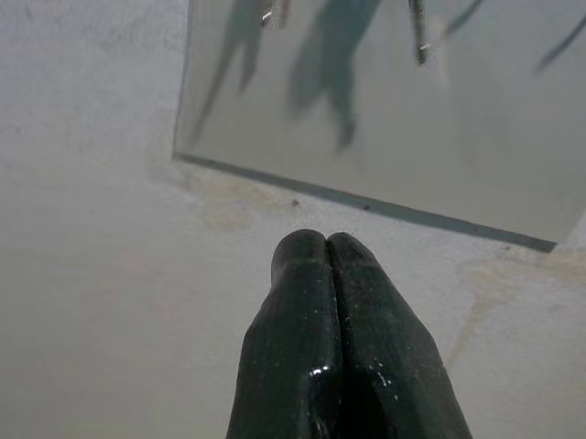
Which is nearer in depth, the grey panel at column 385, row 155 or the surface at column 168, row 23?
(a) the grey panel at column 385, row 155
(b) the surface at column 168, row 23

(b) the surface at column 168, row 23

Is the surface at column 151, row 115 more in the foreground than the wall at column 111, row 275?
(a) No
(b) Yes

(b) Yes

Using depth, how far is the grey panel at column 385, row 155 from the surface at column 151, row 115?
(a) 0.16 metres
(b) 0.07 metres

(a) 0.16 metres

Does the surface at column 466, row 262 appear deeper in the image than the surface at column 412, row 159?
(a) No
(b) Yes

(b) Yes

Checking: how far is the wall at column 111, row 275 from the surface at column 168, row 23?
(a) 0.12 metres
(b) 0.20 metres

(b) 0.20 metres

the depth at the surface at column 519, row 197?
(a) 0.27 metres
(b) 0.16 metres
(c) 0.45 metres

(a) 0.27 metres

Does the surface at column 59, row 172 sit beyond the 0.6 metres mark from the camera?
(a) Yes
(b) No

(b) No

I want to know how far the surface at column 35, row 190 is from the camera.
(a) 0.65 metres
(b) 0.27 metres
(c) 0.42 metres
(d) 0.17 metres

(b) 0.27 metres

